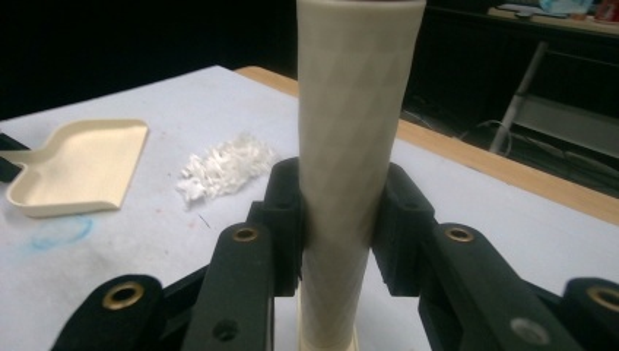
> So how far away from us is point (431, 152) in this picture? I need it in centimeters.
44.1cm
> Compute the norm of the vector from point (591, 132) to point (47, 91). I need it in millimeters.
2016mm
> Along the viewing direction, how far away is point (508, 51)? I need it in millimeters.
1440mm
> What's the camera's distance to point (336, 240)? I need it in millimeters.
88mm
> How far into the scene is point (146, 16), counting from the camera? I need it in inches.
42.5in
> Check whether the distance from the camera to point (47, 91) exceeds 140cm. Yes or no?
no
